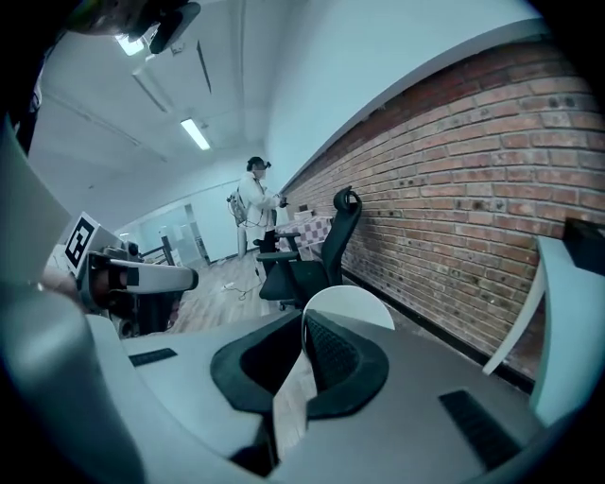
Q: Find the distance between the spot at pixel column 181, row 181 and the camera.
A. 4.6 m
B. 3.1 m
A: B
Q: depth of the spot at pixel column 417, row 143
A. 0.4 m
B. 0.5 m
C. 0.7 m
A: B
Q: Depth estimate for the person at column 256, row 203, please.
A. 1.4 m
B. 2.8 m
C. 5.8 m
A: A
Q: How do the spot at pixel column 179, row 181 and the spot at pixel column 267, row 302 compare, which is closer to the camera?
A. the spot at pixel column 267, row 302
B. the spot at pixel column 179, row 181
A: A
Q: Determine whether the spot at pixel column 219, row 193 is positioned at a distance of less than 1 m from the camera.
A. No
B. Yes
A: A
